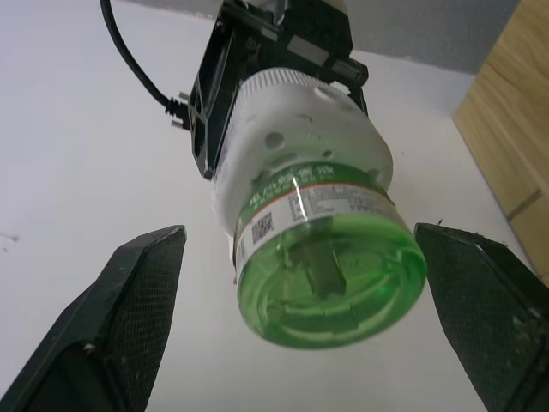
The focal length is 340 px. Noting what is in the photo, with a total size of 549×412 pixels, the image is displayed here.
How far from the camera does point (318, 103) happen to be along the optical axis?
10.3 cm

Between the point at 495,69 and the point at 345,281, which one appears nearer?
the point at 345,281

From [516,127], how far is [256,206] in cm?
41.4

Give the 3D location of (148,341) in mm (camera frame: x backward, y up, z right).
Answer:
(-72, -29, -26)

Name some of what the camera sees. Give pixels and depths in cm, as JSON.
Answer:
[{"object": "green liquid bottle", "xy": [331, 275], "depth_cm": 8.6}]

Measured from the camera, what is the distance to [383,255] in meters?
0.087

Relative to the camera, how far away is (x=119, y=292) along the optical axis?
0.064m

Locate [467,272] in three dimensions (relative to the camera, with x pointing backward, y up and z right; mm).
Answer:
(-78, -16, 45)

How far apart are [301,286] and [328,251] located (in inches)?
0.51

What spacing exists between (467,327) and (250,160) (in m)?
0.071

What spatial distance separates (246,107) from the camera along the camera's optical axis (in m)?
0.110

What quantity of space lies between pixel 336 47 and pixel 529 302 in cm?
13.4

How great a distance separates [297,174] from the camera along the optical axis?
9.7cm

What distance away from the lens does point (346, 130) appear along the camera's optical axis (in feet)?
0.342

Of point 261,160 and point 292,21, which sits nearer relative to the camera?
point 261,160

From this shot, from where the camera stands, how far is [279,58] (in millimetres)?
159

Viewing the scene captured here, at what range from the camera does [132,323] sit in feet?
0.215

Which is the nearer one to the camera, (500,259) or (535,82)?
(500,259)
